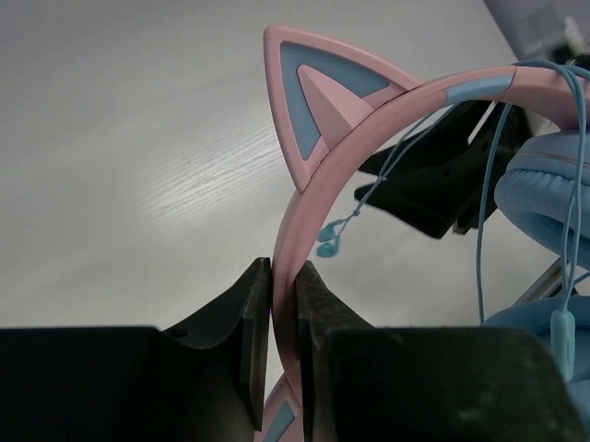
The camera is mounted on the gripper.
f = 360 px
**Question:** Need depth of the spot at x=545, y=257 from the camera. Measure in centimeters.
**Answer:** 59.1 cm.

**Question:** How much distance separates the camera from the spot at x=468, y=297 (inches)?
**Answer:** 20.7 in.

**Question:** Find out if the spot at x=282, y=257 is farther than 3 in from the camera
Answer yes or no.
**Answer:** Yes.

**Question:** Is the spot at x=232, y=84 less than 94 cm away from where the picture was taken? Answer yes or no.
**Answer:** Yes.

